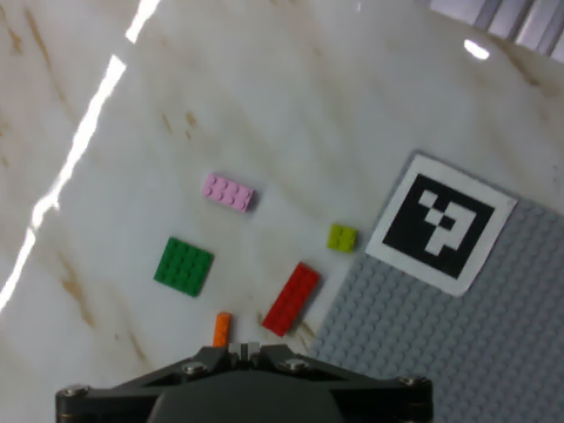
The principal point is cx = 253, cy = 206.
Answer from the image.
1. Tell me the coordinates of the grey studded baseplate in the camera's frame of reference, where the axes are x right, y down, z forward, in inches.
(6.3, 3.3, 12.8)
